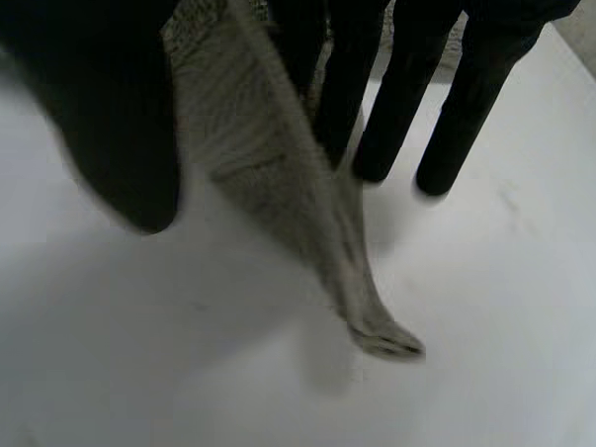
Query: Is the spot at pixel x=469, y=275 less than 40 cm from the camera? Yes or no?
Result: yes
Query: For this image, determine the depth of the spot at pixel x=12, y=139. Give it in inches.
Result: 4.9 in
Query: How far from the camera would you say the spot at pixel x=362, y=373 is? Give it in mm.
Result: 146 mm
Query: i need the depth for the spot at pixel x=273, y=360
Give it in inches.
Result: 5.2 in
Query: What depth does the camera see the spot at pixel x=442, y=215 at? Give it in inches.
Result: 8.3 in
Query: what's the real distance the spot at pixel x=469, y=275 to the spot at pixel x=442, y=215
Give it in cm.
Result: 3.5 cm
